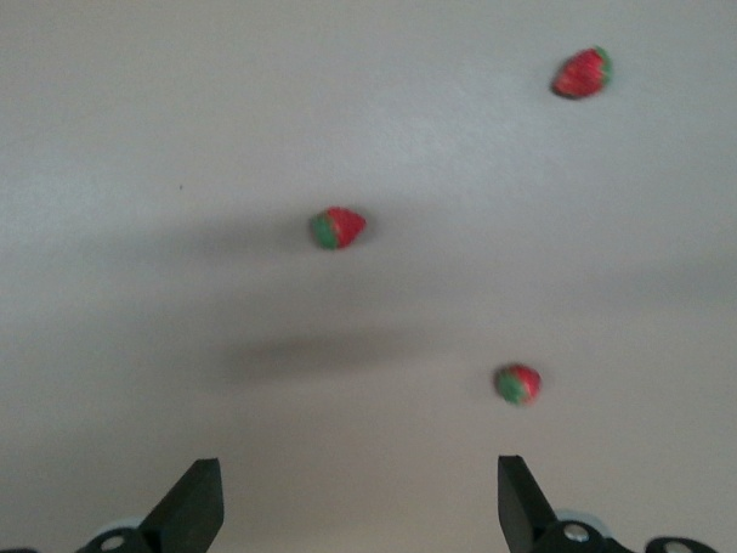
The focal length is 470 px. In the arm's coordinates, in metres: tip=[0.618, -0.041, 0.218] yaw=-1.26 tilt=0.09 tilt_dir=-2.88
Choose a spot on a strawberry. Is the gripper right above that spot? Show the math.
Strawberry: pixel (584, 75)
Spot straight below the gripper: (376, 307)
Gap right in the picture ≈ 0.152 m
Gap up in the picture ≈ 0.173 m
Picture right, in the arm's axes = (cos(yaw), sin(yaw)) = (cos(-1.26), sin(-1.26)) = (0.306, -0.952)
Picture up, in the arm's axes = (-sin(yaw), cos(yaw)) = (0.952, 0.306)
Move = gap right · picture right + gap up · picture up = 0.152 · (0.306, -0.952) + 0.173 · (0.952, 0.306) = (0.211, -0.092) m
Target = tip + move = (0.618, -0.041) + (0.211, -0.092) = (0.829, -0.133) m
Distance to move = √(0.211² + (-0.092)²) = 0.230 m
Lined up (within 0.02 m)? 0.230 ≥ 0.02, so no
